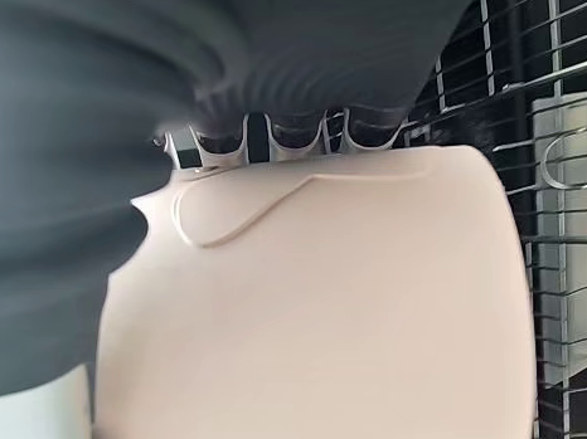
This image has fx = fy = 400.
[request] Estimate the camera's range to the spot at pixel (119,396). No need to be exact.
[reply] Roughly 7 cm
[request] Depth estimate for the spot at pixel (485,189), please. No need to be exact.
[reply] Roughly 8 cm
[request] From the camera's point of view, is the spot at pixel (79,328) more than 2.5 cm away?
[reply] Yes
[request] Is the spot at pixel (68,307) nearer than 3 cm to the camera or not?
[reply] No
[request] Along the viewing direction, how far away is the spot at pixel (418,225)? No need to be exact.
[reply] Roughly 8 cm
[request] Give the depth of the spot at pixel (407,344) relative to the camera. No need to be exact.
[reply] Roughly 8 cm
